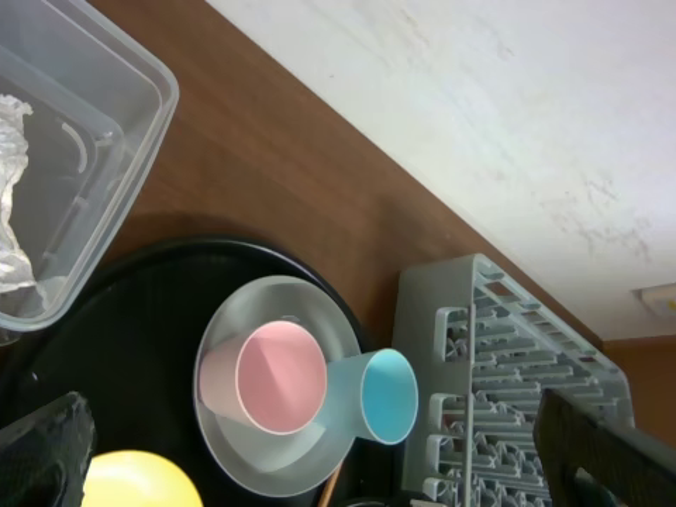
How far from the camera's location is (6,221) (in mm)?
279

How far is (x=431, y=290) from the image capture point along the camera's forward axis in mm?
550

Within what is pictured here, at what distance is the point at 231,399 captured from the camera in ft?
1.032

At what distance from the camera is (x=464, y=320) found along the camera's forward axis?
504 mm

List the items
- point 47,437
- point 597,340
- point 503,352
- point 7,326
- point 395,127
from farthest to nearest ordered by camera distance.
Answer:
point 597,340 > point 503,352 > point 395,127 > point 7,326 > point 47,437

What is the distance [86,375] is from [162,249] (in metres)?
0.107

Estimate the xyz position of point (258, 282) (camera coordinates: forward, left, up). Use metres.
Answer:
(0.412, 0.072, -0.026)

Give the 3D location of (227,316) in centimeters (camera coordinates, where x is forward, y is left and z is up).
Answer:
(39.4, 9.7, -5.5)

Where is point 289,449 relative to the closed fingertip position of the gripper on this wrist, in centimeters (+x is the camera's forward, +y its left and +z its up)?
(31.2, 3.9, -14.2)

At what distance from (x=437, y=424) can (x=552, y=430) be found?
15.97 inches

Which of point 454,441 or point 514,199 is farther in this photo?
point 514,199

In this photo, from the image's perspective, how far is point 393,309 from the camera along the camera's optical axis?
22.56 inches

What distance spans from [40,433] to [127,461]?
0.232 meters

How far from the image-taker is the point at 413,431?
1.567ft

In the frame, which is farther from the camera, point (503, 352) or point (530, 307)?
point (503, 352)

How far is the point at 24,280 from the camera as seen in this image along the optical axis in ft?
0.934

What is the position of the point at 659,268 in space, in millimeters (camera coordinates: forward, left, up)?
(782, -537, -25)

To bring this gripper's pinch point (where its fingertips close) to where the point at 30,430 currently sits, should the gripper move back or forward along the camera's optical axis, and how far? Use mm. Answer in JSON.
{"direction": "back", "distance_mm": 22}

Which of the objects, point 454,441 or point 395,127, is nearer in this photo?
point 454,441

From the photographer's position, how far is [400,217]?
0.632m

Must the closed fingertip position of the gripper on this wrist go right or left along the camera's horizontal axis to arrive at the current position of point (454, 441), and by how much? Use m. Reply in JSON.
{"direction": "right", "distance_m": 0.120}

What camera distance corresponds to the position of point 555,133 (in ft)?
1.848

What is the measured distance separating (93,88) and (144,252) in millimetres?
126

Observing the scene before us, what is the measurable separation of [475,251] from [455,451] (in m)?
0.380

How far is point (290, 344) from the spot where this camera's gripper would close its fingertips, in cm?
24.7

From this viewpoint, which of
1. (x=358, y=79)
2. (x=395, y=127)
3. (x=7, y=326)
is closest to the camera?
(x=7, y=326)

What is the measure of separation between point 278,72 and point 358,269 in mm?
248
